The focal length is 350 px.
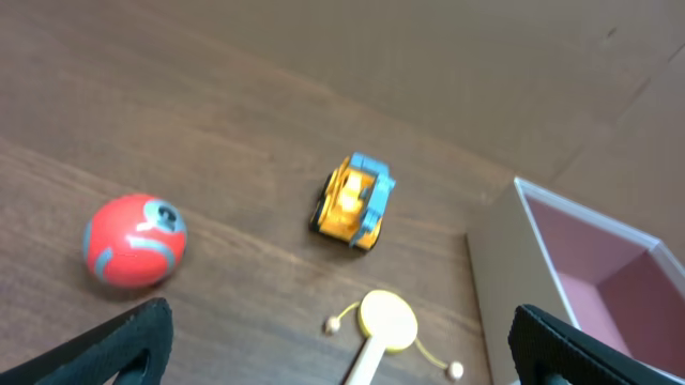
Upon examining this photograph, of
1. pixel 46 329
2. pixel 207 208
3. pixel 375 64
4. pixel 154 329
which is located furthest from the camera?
pixel 375 64

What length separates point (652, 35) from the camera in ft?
1.58

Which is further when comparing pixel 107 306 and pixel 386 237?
pixel 386 237

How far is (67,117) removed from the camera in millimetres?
324

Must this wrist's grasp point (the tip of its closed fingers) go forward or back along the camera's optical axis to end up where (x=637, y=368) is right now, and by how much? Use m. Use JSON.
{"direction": "back", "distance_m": 0.034}

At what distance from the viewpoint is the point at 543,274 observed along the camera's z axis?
276 millimetres

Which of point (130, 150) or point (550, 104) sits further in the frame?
point (550, 104)

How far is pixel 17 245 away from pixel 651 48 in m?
0.74

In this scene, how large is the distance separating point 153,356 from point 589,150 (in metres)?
0.70

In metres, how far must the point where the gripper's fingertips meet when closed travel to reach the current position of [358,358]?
0.17

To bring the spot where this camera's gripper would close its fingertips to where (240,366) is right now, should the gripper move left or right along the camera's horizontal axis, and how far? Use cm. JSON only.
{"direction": "left", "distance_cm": 6.6}

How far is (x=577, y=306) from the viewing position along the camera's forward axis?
15.78 inches

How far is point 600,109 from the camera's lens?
551mm

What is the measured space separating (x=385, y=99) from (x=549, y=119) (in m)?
0.27

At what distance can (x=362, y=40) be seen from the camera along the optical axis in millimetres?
548

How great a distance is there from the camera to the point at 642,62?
50.4 cm

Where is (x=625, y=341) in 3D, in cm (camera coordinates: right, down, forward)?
(31.1, 16.4, 38.0)

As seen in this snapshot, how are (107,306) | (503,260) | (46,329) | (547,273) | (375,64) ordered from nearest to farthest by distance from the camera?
(46,329), (107,306), (547,273), (503,260), (375,64)

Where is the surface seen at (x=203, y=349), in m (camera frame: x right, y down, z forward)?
(-0.090, 0.100, 0.221)

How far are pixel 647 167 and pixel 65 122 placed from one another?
2.715 feet

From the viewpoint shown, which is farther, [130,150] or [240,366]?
[130,150]

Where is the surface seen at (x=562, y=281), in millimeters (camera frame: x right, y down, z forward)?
(269, 109, 426)

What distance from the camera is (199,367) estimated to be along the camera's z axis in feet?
0.70

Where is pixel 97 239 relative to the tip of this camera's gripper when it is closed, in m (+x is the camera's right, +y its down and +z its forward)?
(-0.141, -0.007, 0.104)

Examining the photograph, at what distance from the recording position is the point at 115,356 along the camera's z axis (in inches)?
2.83

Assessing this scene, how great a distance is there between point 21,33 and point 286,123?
0.31m

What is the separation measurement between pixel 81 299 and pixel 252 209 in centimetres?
14.5
